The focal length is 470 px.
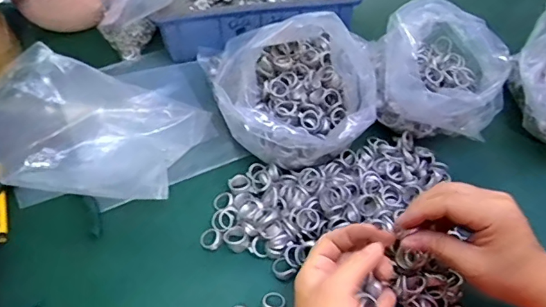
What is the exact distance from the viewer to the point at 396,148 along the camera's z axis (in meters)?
0.473

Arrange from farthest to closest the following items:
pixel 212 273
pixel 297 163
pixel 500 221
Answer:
pixel 297 163
pixel 212 273
pixel 500 221

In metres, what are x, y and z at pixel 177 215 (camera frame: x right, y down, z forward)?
(-0.091, 0.061, 0.463)

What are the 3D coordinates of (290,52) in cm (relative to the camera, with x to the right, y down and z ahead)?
(1.9, -10.7, 50.2)

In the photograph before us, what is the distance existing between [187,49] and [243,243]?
0.248 m

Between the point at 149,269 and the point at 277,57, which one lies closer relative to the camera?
the point at 149,269

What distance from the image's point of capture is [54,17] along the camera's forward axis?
58.3 cm

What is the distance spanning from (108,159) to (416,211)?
30.6 cm

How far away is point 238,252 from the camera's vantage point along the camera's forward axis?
43.3 centimetres

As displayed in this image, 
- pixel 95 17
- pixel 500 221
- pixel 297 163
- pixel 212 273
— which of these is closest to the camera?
pixel 500 221

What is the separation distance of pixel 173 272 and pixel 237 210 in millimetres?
79

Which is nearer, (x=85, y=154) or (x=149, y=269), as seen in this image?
(x=149, y=269)

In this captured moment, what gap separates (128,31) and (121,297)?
308 millimetres

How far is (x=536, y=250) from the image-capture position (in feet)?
1.040

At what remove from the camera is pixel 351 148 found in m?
0.493

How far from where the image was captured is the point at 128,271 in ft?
1.394

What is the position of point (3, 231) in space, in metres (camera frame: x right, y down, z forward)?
(-0.241, 0.071, 0.446)

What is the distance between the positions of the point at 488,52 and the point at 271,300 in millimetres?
334

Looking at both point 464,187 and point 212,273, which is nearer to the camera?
point 464,187

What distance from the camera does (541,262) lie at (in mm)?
314

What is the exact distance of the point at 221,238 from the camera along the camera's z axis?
436 mm

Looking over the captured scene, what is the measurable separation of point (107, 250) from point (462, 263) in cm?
30.7

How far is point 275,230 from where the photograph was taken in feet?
1.407
